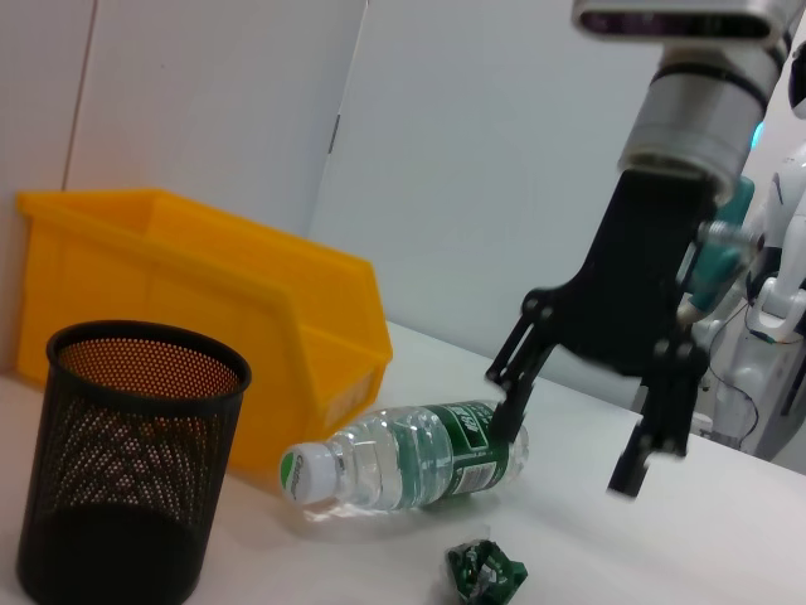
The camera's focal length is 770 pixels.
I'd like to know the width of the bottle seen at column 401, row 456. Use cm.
about 5.7 cm
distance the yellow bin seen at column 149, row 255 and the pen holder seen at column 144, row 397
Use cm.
about 16.9 cm
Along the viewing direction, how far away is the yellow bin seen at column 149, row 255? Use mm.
about 443 mm
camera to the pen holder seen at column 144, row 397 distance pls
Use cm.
about 29.3 cm
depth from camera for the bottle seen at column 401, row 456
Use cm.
about 44.1 cm
